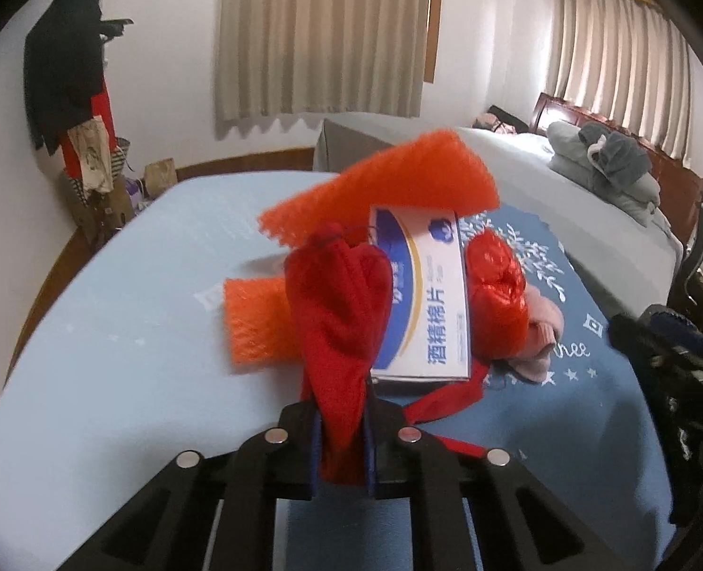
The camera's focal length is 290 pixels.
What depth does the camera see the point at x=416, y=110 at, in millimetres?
Looks like 1997 millimeters.

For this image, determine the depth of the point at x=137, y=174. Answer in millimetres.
About 1477 millimeters from the camera.

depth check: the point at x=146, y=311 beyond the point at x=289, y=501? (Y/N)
Y

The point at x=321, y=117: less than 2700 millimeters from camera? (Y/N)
Y

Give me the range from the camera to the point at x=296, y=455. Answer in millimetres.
About 67 millimeters from the camera.

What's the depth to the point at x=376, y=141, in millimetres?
Looks like 1086 millimeters.

